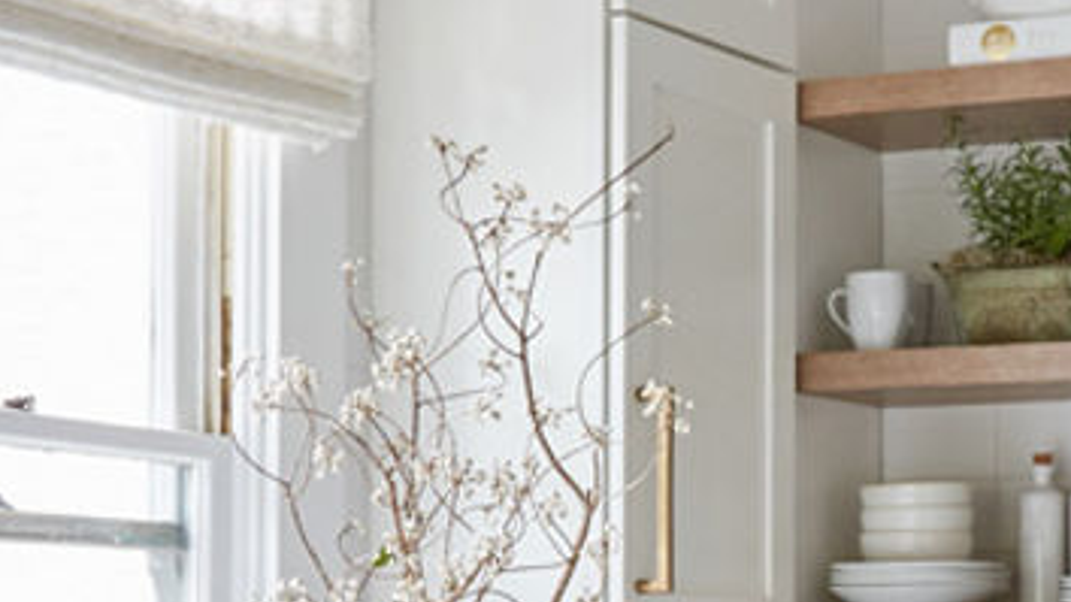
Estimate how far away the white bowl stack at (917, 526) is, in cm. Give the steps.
Endpoints: (858, 520), (976, 521)
Real span ~ 15.5 cm
Apparent span = sqrt((976 - 858)**2 + (521 - 520)**2) = 118 px
Focal length ~ 2880 px
Depth = focal length * real span / apparent span = 2880 * 15.5 / 118 = 378.3 cm
